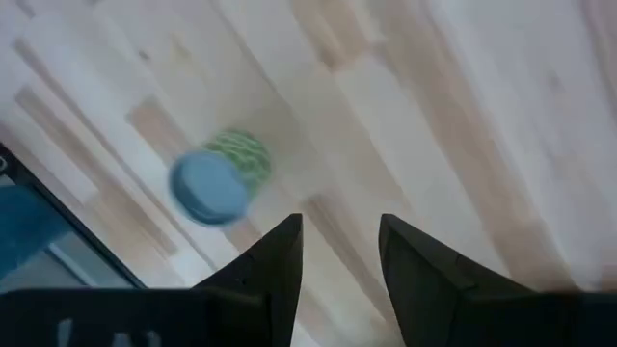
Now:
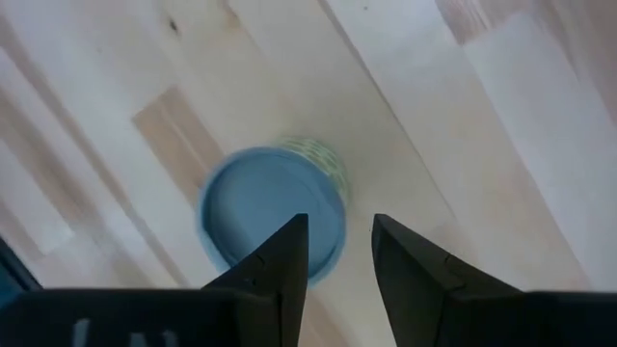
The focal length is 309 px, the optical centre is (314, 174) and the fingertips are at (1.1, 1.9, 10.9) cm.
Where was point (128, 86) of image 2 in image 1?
[119, 94]
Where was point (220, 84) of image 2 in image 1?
[180, 95]
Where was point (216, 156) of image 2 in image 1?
[183, 140]
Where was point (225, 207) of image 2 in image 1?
[185, 180]
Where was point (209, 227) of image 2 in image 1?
[176, 191]
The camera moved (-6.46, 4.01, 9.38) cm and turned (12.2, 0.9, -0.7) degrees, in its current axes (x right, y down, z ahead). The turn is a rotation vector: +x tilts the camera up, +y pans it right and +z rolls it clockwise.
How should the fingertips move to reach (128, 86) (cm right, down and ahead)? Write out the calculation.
In image 1: (119, 94)
Lens distortion: small
Corrected for the turn = (119, 94) rotated by (-12.2, -0.9, 0.7) degrees = (119, 159)
Parallax in y = 159 - 86 = 73 px
Pixels from centre = 159 - 174 = -15 px
Depth = (focal length * move down - pixels from centre * move ahead) / parallax = (309 * 4.01 - (-15) * 9.38) / 73 = (1239.09 - (-140.7)) / 73 = 1379.79 / 73 = 18.9 cm
Right of the camera ≈ -11.5 cm
Down from the camera ≈ -5.5 cm
Offset = (right, down, depth) - fingertips = (-11.5, -5.5, 18.9) - (1.1, 1.9, 10.9) = (-12.6, -7.4, 8.0) cm
Would the fingertips close on that exact spot? no
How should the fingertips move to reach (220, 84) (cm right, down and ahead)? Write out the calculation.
In image 1: (180, 95)
Lens distortion: small
Corrected for the turn = (180, 95) rotated by (-12.2, -0.9, 0.7) degrees = (179, 161)
Parallax in y = 161 - 84 = 77 px
Pixels from centre = 161 - 174 = -13 px
Depth = (focal length * move down - pixels from centre * move ahead) / parallax = (309 * 4.01 - (-13) * 9.38) / 77 = (1239.09 - (-121.94)) / 77 = 1361.03 / 77 = 17.7 cm
Right of the camera = (x - centre x) * depth / focal length = (220 - 314) * 17.7 / 309 = -5.4 cm
Down from the camera = (y - centre y) * depth / focal length = (84 - 174) * 17.7 / 309 = -5.2 cm
Offset = (right, down, depth) - fingertips = (-5.4, -5.2, 17.7) - (1.1, 1.9, 10.9) = (-6.5, -7.1, 6.8) cm
Would the fingertips close on that exact spot? no
